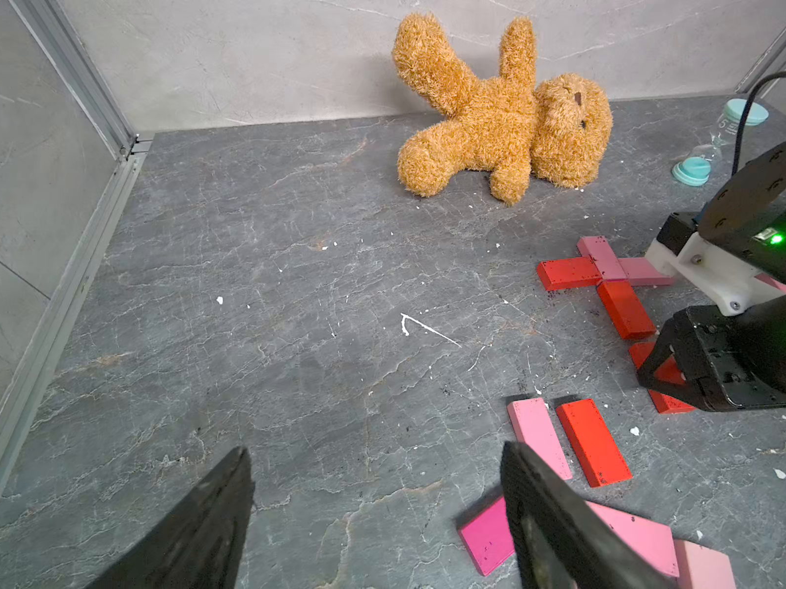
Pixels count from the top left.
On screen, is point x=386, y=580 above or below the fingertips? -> Below
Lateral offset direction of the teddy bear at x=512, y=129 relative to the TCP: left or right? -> right
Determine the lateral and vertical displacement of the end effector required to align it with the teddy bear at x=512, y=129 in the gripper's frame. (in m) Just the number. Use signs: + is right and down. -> (+0.176, -0.061)
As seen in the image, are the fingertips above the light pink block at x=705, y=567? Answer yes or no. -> Yes
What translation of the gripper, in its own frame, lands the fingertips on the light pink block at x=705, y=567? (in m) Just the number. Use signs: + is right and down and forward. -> (+0.226, +0.180, +0.056)
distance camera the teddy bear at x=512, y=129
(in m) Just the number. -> 0.431
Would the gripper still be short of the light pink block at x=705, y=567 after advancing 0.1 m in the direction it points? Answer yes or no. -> No
